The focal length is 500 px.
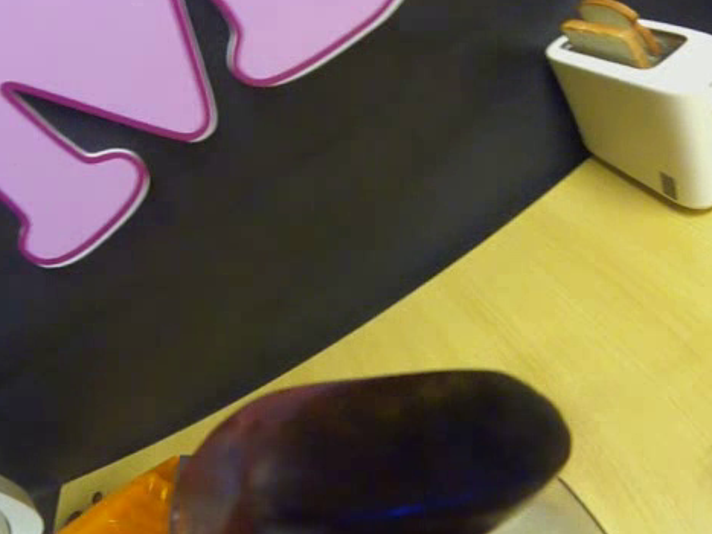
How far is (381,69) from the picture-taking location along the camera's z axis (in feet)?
1.219

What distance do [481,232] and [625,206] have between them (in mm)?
186

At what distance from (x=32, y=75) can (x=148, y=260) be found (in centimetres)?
19.4

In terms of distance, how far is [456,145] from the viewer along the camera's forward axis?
0.474 meters

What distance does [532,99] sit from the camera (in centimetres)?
49.4

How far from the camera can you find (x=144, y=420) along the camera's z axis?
535mm

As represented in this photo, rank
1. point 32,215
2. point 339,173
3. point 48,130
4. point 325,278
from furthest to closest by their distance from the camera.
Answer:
point 325,278, point 339,173, point 32,215, point 48,130

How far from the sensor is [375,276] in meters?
0.542

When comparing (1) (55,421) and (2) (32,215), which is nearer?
(2) (32,215)

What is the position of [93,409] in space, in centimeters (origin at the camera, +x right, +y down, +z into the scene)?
(-28.1, 18.7, 47.0)

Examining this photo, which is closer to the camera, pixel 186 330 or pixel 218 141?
pixel 218 141

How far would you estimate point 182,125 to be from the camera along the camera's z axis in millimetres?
307

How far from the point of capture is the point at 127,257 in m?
0.357

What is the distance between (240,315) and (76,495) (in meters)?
0.459

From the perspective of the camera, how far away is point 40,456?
1.614 ft

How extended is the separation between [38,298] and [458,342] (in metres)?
0.413

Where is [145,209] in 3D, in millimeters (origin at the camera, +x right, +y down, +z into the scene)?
(-155, -49, 339)

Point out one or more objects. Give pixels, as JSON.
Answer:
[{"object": "white toaster", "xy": [654, 99]}, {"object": "table", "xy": [648, 330]}]
